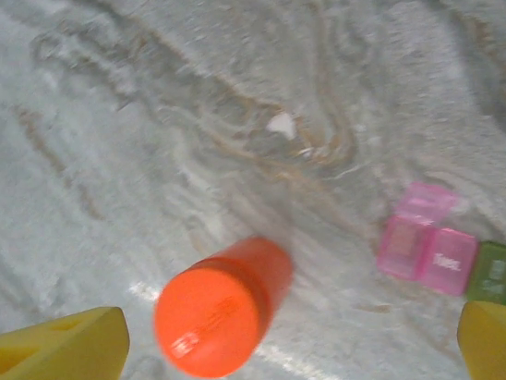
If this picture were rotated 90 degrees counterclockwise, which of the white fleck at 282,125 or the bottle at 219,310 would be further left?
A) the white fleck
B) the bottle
A
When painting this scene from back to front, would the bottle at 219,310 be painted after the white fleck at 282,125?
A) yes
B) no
A
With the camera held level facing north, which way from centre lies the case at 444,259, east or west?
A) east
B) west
A
